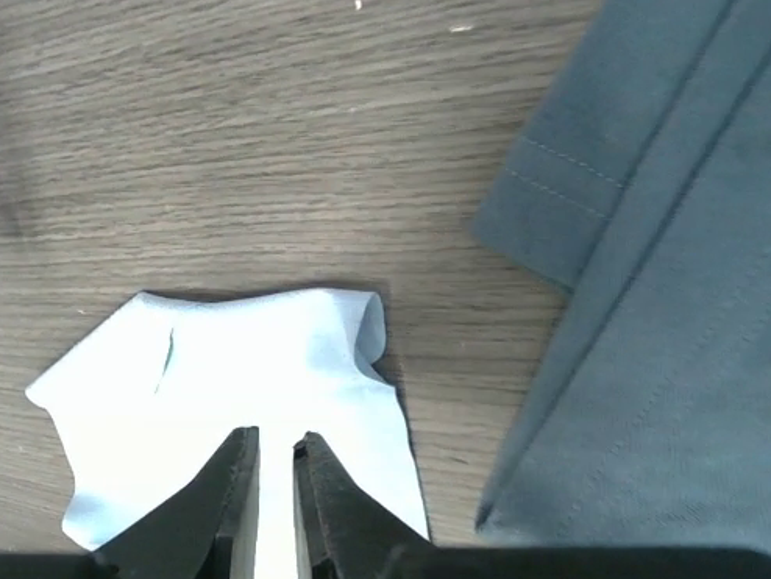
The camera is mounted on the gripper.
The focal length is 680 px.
Which side of the fingers is the dark blue-grey garment located at (737, 419) on, and how far over, in inches? Positive means right.
Answer:
3.4
